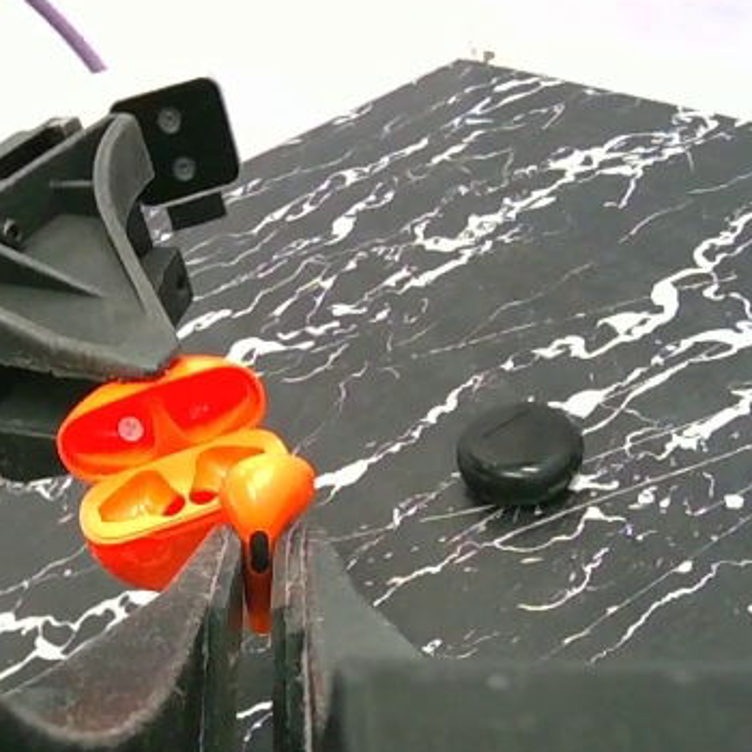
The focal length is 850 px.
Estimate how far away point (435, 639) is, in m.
0.296
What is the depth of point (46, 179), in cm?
24.3
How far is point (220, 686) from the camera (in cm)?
9.6
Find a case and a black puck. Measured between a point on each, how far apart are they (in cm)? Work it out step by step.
Case: pixel (157, 445), depth ≈ 19.6 cm
Black puck: pixel (518, 456), depth ≈ 32.4 cm
Gap across the image ≈ 11.5 cm
Depth gap = 32.4 - 19.6 = 12.8 cm
Distance = √(gap across the image² + depth gap²) = √(11.5² + 12.8²) = 17.2 cm
